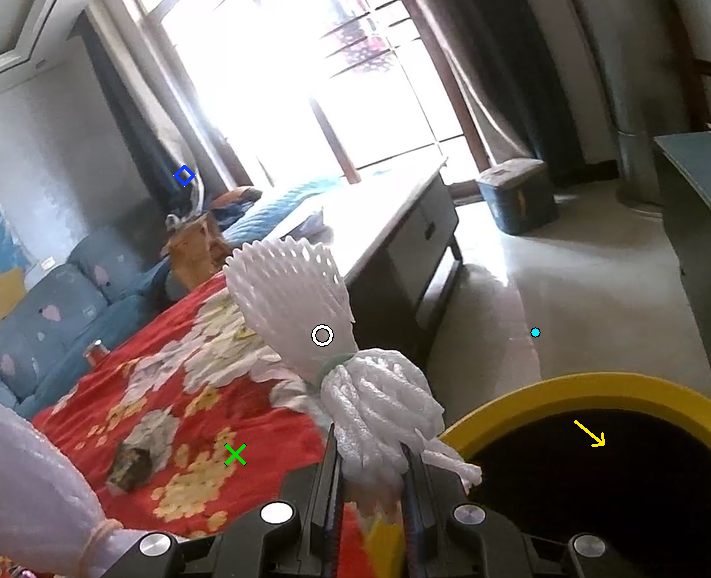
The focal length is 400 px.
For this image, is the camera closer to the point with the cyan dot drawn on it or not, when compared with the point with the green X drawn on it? No.
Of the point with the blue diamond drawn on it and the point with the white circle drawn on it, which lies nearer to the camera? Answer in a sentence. The point with the white circle drawn on it sits closer.
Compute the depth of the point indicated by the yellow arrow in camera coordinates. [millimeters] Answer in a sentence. I'd estimate 237 millimetres.
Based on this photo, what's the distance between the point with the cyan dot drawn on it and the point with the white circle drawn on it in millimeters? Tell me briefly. About 1043 millimetres apart.
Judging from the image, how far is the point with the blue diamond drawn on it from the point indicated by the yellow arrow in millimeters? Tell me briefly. Close to 2726 millimetres.
